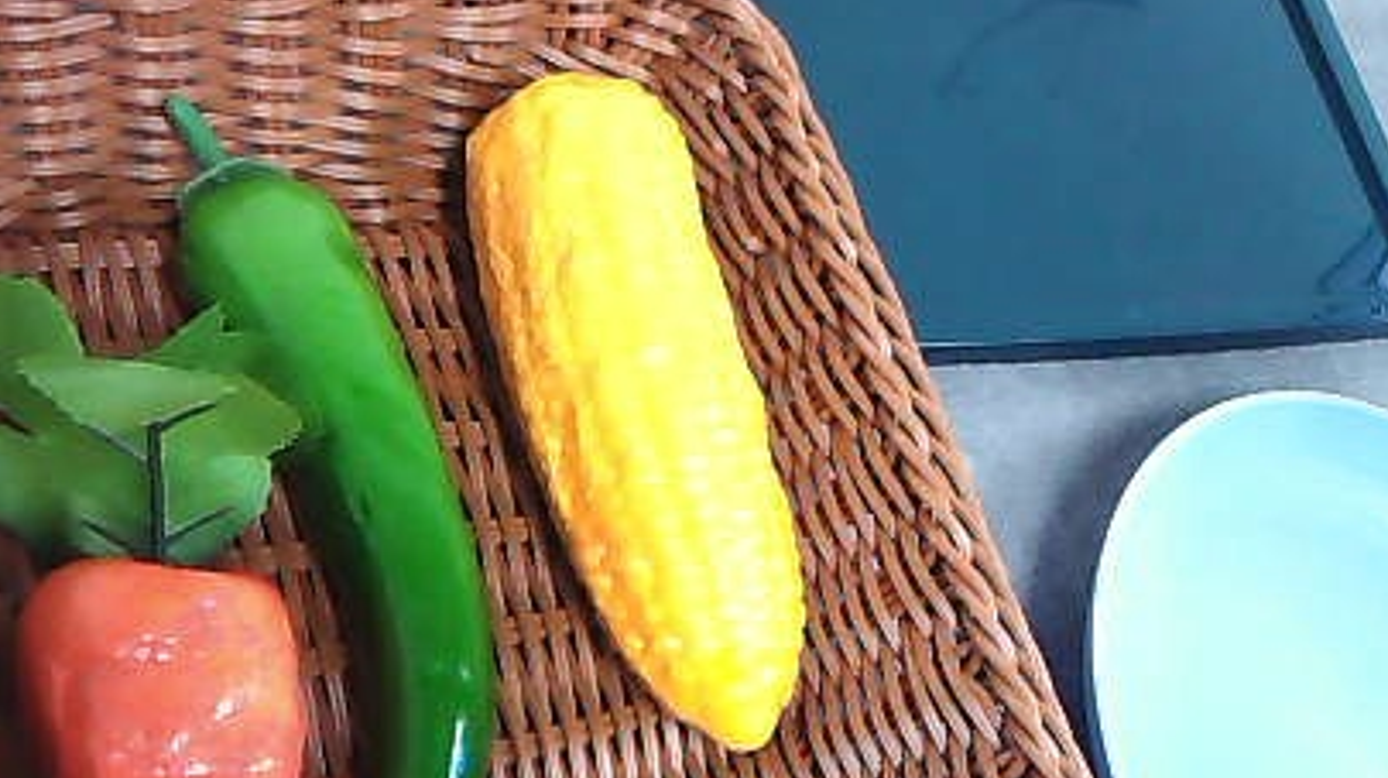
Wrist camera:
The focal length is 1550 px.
Spin the picture half a turn in its own plane. Which side of the green pepper at pixel (269, 245) is the yellow corn cob on then, left or right?
[A] left [B] right
Answer:
A
Scanning this photo from top to bottom, which of the green pepper at pixel (269, 245) or the yellow corn cob do you reach last?
[A] the yellow corn cob [B] the green pepper
Answer:
A
Scanning this photo from bottom to top, which of the yellow corn cob or the green pepper at pixel (269, 245) do you reach last?
[A] the green pepper [B] the yellow corn cob
Answer:
A
Suppose the green pepper at pixel (269, 245) is moved to where the yellow corn cob now sits. Which way does it go in the image, left or right?
[A] right [B] left
Answer:
A
